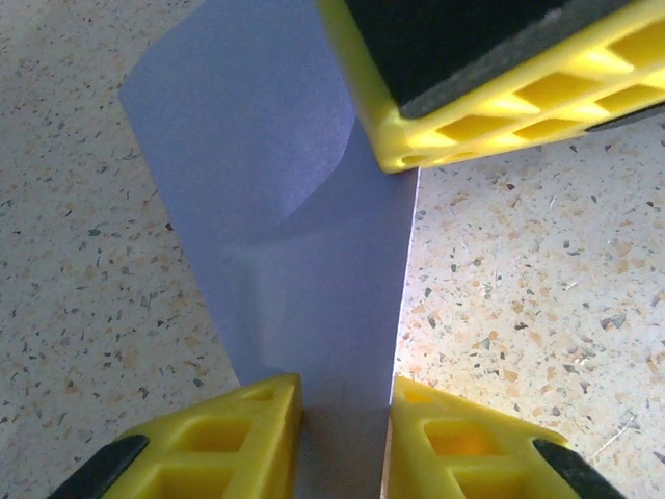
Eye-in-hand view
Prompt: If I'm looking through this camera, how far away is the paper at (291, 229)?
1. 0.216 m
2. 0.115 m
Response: 2. 0.115 m

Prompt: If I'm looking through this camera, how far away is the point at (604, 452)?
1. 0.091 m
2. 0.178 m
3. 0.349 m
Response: 1. 0.091 m

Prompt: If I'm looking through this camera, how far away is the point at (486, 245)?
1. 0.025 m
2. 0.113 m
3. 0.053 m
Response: 2. 0.113 m

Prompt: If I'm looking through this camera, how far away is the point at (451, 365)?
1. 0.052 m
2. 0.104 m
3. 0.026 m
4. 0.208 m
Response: 2. 0.104 m

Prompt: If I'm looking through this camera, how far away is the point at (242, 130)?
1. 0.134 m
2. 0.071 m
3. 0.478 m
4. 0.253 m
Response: 1. 0.134 m

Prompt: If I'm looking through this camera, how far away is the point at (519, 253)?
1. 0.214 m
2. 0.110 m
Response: 2. 0.110 m

